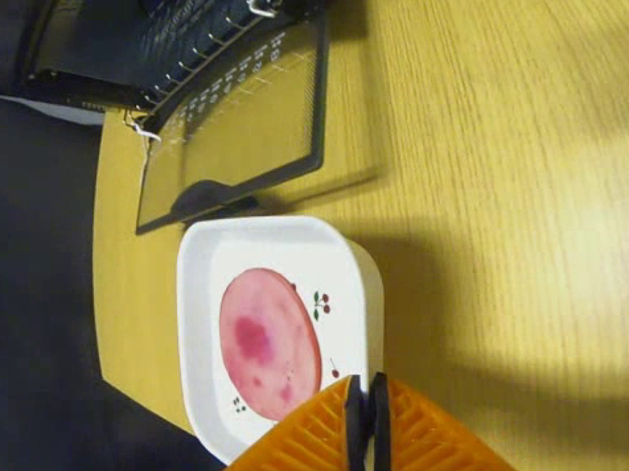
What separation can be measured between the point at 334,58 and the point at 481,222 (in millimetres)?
147

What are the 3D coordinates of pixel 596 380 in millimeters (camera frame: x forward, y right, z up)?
(142, 113, -72)

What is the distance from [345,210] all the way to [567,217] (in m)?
0.121

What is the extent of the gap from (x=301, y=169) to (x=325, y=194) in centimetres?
4.9

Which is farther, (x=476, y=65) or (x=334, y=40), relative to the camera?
(x=334, y=40)

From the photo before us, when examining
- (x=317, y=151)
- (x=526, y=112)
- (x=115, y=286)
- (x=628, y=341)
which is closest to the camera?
(x=628, y=341)

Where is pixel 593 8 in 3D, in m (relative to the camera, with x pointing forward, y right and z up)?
(0.131, 0.115, 0.111)

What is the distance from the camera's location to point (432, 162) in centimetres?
19.8

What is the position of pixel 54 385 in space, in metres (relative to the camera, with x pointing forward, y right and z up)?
(0.776, -0.585, -0.379)

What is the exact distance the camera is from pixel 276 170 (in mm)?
220

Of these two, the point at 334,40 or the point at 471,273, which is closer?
the point at 471,273

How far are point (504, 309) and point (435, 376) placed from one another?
0.057 meters

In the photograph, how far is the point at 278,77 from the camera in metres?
0.231

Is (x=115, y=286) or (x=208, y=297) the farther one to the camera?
(x=115, y=286)

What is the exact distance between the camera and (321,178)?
252 millimetres

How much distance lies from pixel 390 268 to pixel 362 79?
0.120m

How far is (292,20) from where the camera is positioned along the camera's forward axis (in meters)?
0.220

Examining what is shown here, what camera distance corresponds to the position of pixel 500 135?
17.2 cm

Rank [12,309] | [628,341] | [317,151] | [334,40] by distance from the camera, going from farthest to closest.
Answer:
[12,309], [334,40], [317,151], [628,341]

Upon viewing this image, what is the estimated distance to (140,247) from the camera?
19.54 inches

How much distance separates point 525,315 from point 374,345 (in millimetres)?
73

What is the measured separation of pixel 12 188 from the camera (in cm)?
82.0

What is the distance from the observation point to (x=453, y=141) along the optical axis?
0.620ft
